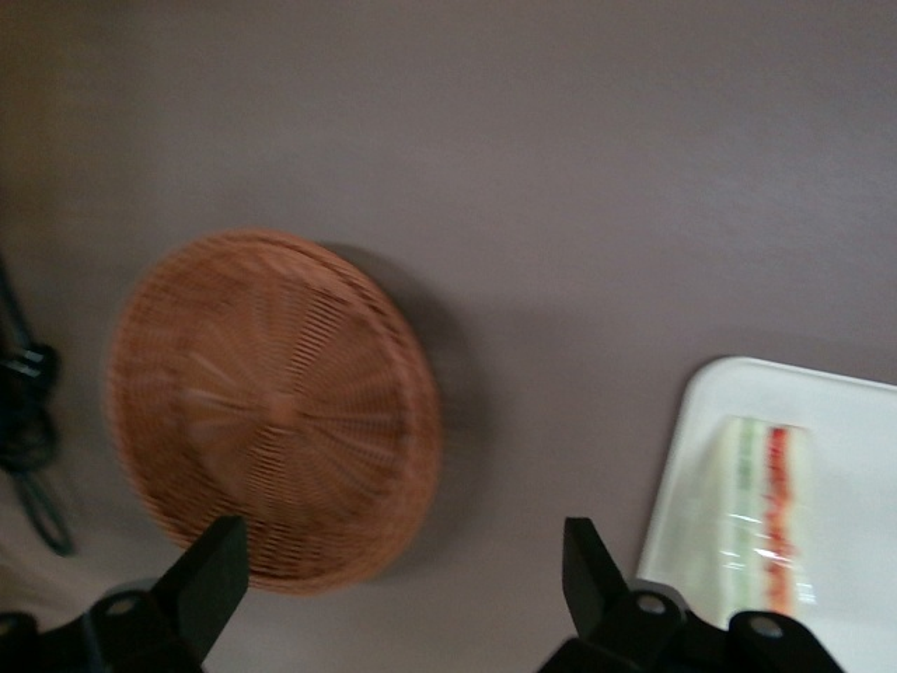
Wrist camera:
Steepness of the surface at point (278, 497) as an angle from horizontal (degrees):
2
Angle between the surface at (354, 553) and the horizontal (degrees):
49
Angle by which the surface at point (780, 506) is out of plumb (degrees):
87
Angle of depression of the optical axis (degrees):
71
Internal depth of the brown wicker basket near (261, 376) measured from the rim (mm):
42
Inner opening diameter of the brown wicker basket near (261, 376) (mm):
273
